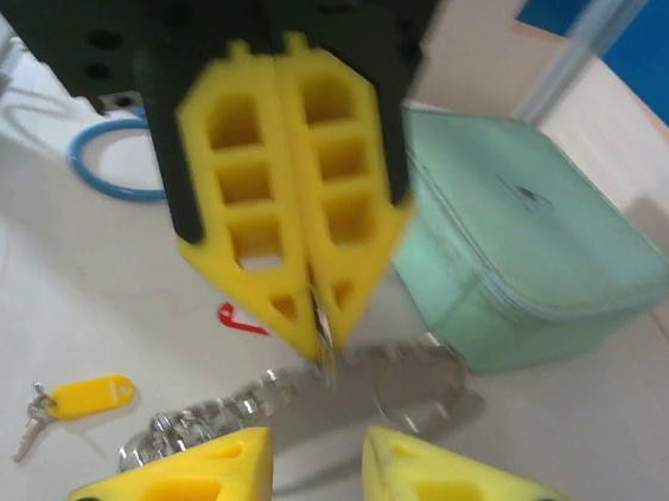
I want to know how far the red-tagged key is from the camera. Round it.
The red-tagged key is at a depth of 14 inches.
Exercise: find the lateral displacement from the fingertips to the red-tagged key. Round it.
Laterally, the red-tagged key lies away from the gripper tips by 3 inches left.
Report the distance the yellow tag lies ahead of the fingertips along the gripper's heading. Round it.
The approach depth from the fingertips to the yellow tag is about 6 inches.
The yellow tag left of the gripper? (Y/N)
Y
